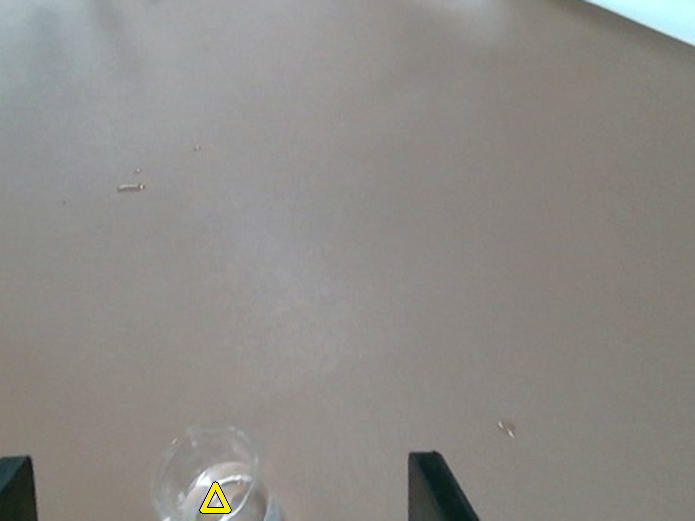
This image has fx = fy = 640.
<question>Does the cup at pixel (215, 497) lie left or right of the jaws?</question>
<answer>left</answer>
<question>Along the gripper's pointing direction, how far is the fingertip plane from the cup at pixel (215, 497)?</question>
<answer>roughly 15.9 cm</answer>
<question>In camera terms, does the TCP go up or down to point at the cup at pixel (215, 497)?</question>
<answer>down</answer>
